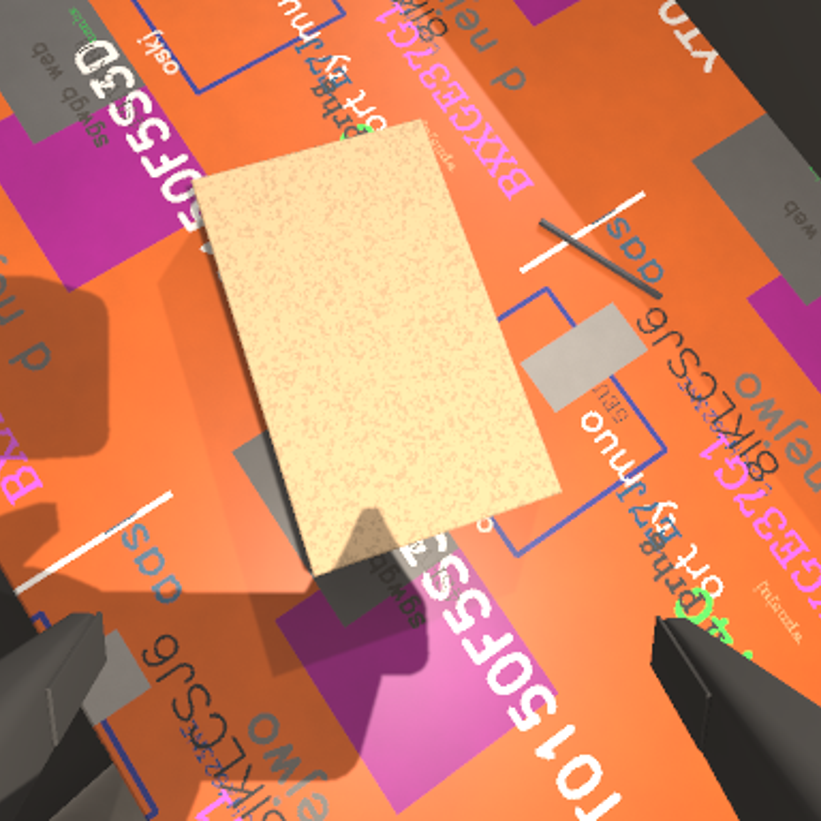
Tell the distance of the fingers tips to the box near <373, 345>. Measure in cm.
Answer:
29.3 centimetres
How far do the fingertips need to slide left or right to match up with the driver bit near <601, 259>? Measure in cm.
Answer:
13.2 centimetres right
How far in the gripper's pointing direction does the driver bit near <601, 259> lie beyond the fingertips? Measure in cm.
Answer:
36.5 centimetres
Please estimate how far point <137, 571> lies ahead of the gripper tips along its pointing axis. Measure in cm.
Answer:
26.8 centimetres
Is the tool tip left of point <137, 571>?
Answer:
no
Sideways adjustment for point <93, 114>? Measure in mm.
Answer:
173 millimetres left
